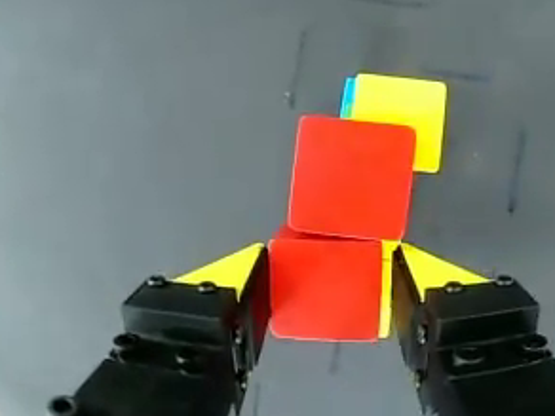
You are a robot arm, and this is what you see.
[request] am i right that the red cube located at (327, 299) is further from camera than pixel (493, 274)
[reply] No.
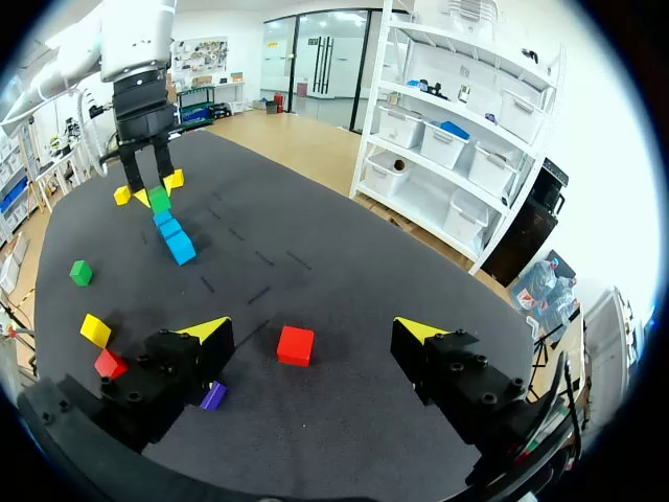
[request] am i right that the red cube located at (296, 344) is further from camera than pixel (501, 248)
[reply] No.
